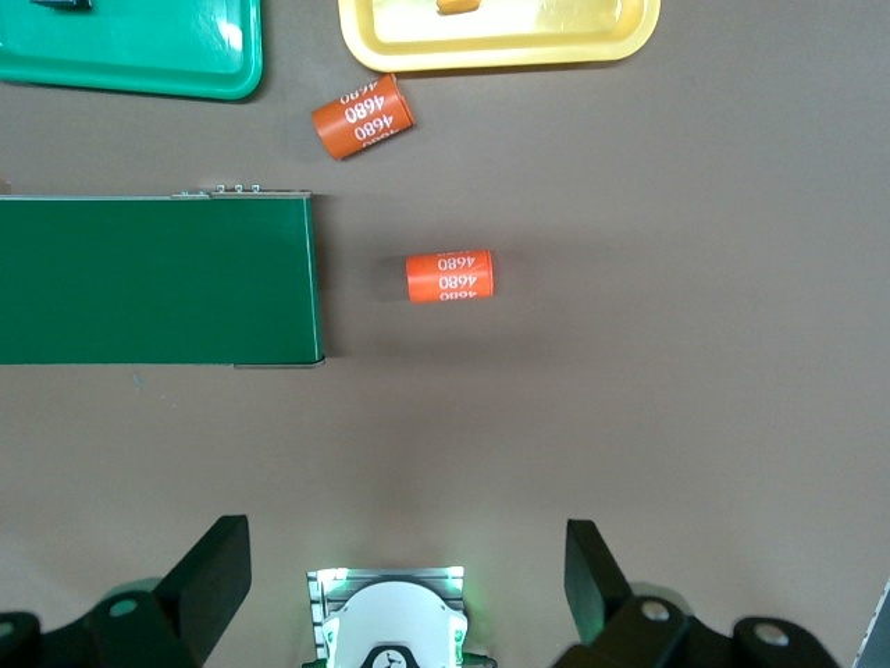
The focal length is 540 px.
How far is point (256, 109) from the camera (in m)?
0.484
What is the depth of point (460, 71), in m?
0.477
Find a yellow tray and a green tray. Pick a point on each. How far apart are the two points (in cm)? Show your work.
Yellow tray: at (397, 35), depth ≈ 46.4 cm
Green tray: at (171, 48), depth ≈ 46.2 cm
Gap across the image ≈ 19.6 cm
Depth gap = 46.4 − 46.2 = 0.2 cm
Total distance = √(gap across the image² + depth gap²) = √(19.6² + 0.2²) = 19.6 cm
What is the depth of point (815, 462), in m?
0.639
